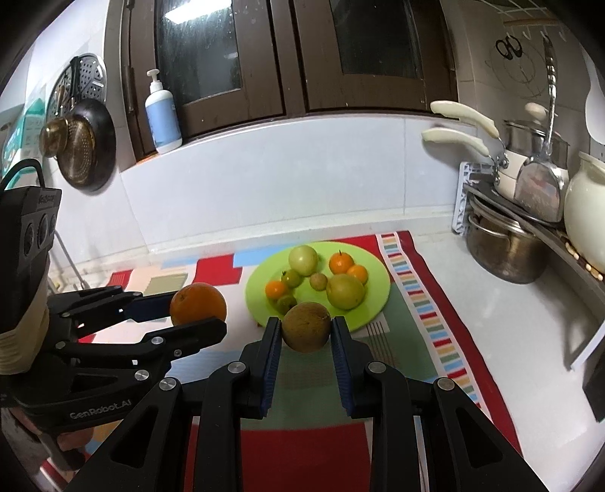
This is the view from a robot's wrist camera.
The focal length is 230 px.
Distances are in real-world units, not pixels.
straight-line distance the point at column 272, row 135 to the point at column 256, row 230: 190 mm
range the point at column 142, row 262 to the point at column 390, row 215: 587 mm
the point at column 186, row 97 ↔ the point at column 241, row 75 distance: 128 mm
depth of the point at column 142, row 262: 474 mm
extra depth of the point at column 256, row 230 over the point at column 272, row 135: 99 mm
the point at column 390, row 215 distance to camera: 454 mm
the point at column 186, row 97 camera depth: 359 mm
